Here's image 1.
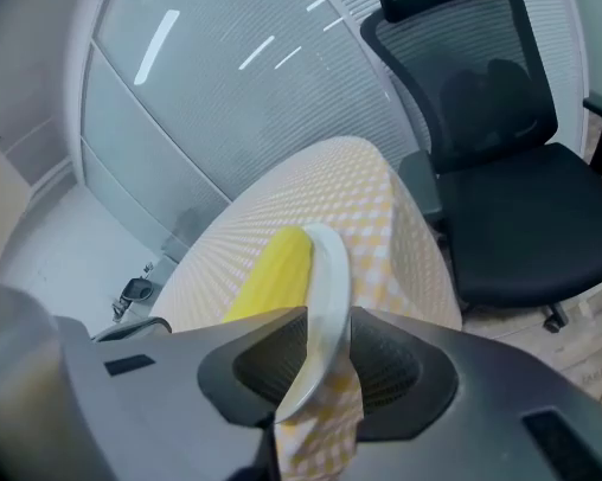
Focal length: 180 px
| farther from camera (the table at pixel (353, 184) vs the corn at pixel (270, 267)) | the table |
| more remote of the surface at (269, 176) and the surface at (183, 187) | the surface at (183, 187) |
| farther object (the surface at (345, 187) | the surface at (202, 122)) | the surface at (202, 122) |
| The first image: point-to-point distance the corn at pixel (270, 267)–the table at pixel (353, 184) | 6 inches |
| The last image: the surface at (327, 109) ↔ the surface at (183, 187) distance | 45 inches |
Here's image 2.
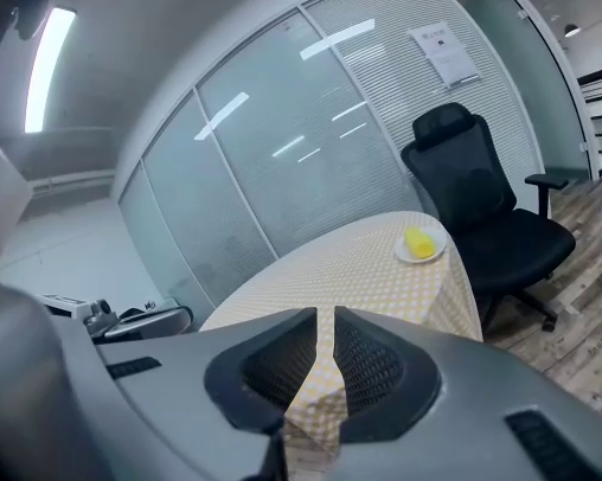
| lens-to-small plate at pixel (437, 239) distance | 14 inches |
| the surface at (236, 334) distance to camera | 3 inches |
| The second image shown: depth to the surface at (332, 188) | 44 inches |
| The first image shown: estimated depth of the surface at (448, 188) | 18 inches |
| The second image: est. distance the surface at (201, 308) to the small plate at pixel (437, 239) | 96 inches |
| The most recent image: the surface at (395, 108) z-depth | 32 inches |
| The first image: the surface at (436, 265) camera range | 9 inches |
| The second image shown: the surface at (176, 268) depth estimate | 77 inches |
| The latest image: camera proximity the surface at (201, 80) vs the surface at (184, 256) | the surface at (201, 80) |
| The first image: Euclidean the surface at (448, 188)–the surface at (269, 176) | 25 inches |
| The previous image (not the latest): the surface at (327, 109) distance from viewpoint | 24 inches |
